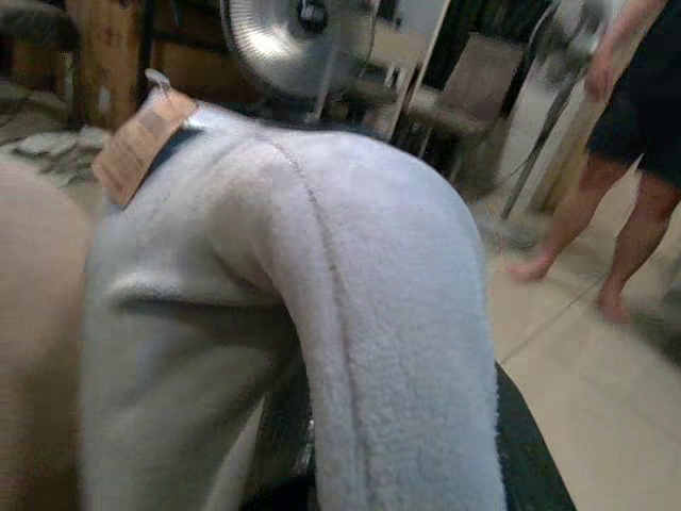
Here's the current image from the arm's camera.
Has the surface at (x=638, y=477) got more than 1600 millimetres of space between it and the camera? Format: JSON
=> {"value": false}
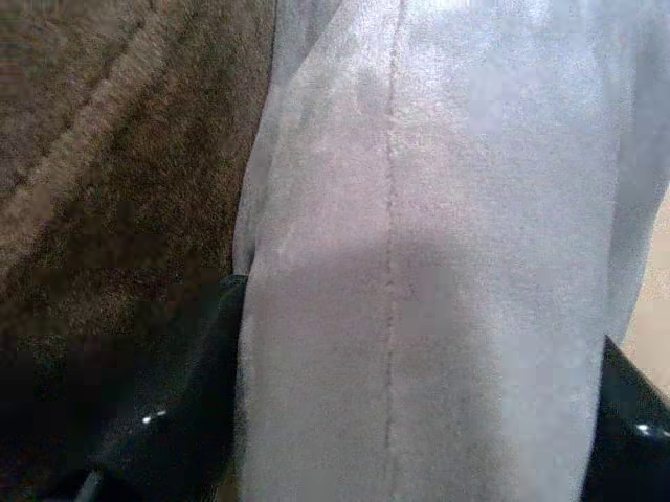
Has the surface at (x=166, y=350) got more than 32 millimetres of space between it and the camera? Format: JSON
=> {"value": true}
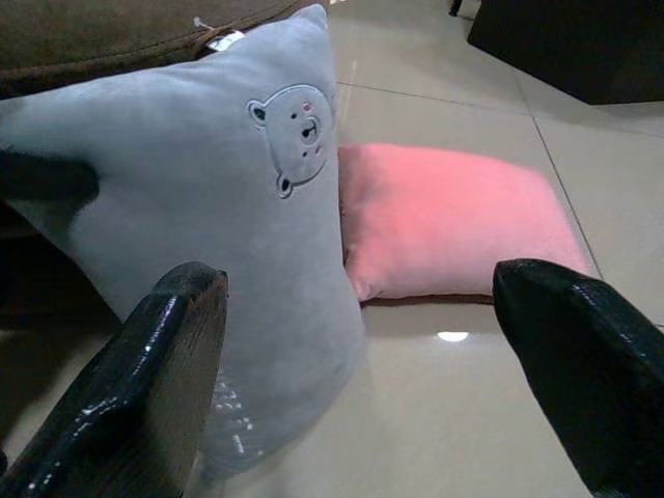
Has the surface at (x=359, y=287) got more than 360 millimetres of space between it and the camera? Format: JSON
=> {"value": true}
